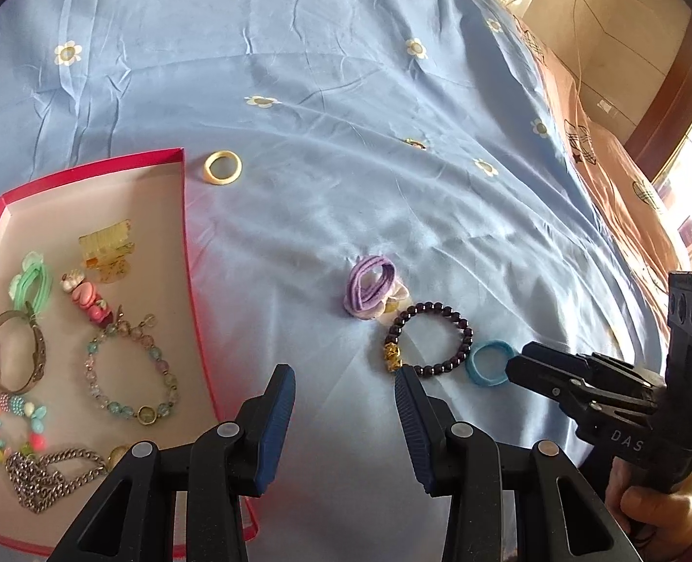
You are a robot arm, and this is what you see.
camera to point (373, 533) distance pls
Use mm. The depth is 111 mm.
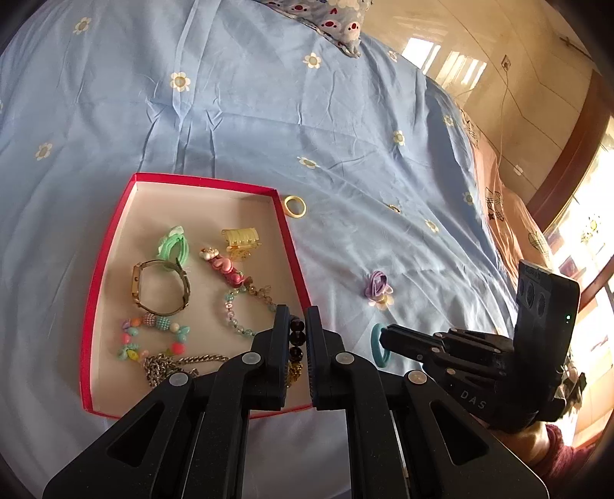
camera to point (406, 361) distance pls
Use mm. The depth is 239 mm.
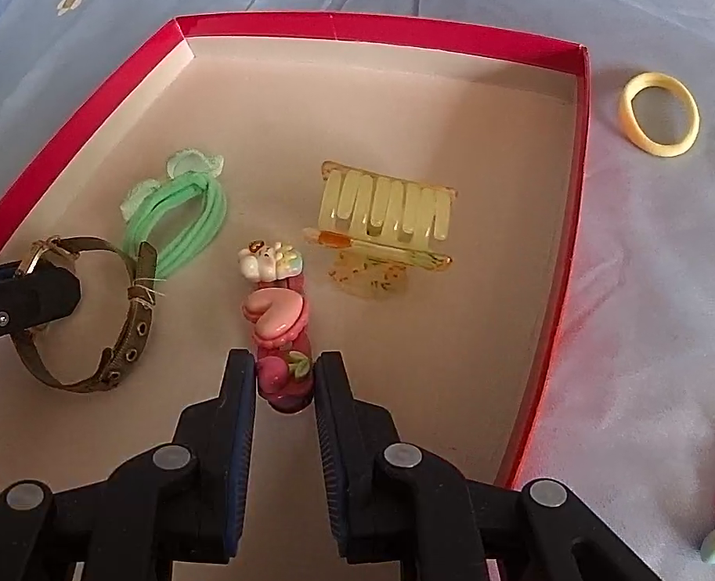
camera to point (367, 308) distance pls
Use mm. The depth is 146 mm.
